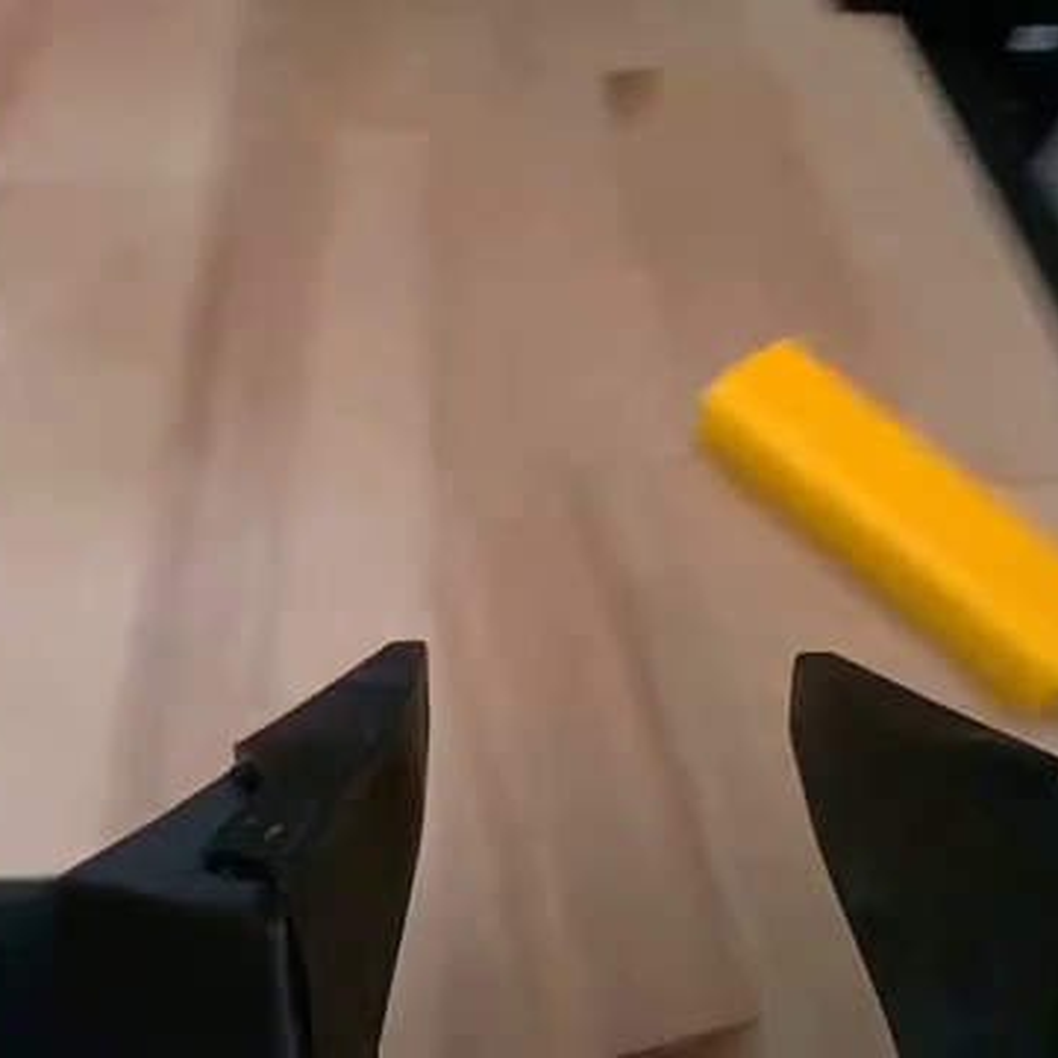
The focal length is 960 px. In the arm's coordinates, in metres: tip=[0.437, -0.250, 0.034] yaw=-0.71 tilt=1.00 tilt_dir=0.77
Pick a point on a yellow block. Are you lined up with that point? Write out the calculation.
Yellow block: at (912, 524)
Going straight down, the gripper lands at: (565, 831)
Offset right in the picture ≈ 0.058 m
Offset up in the picture ≈ 0.048 m
Picture right, in the arm's axes = (cos(yaw), sin(yaw)) = (cos(-0.71), sin(-0.71)) = (0.758, -0.652)
Picture up, in the arm's axes = (-sin(yaw), cos(yaw)) = (0.652, 0.758)
Move = offset right · picture right + offset up · picture up = 0.058 · (0.758, -0.652) + 0.048 · (0.652, 0.758) = (0.075, -0.001) m
Goal = tip + move = (0.437, -0.250) + (0.075, -0.001) = (0.512, -0.251) m
Length of the move = √(0.075² + (-0.001)²) = 0.075 m
Lined up (within 0.02 m)? 0.075 ≥ 0.02, so no
